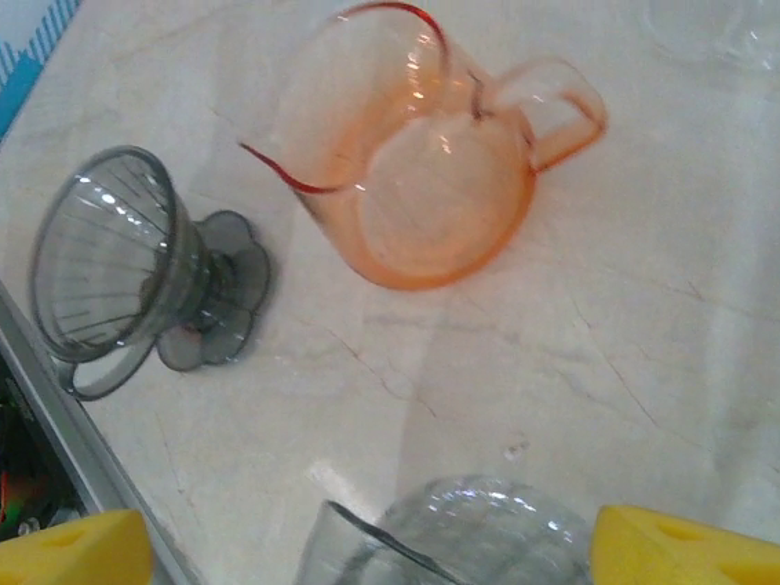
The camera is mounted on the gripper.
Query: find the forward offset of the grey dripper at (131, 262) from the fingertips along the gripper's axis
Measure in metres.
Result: Still 0.220 metres.
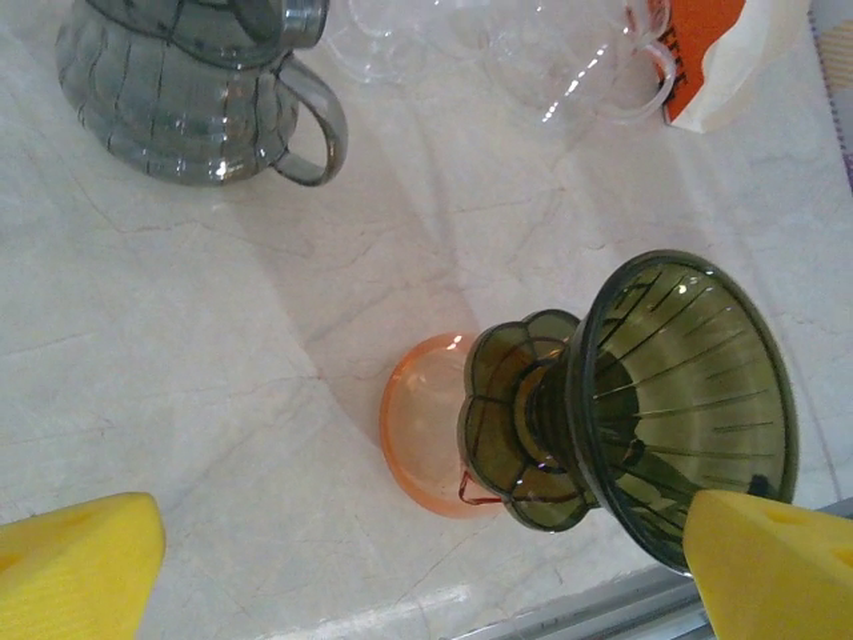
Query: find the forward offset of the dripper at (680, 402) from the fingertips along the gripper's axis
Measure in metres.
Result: Still 0.111 metres.
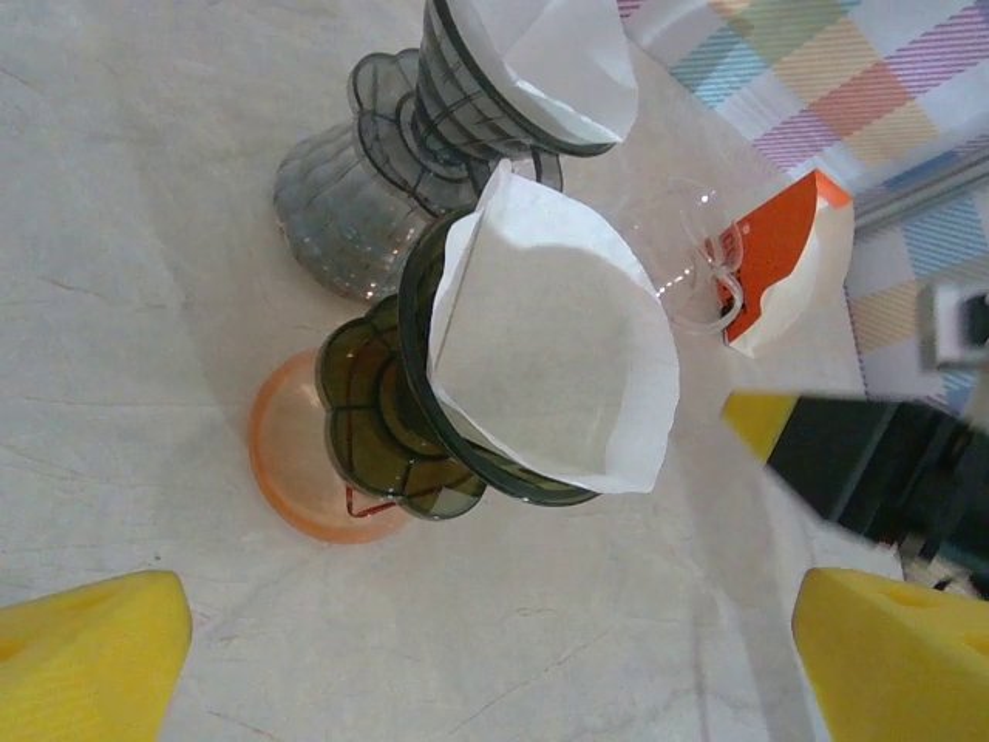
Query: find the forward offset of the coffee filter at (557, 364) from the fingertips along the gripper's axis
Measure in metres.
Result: Still 0.147 metres.
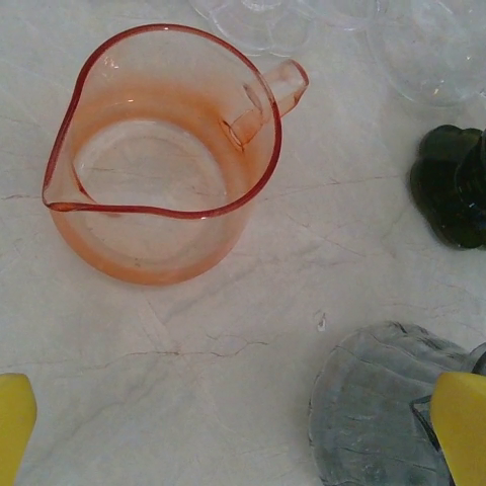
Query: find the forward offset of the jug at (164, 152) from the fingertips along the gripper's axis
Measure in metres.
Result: Still 0.158 metres.
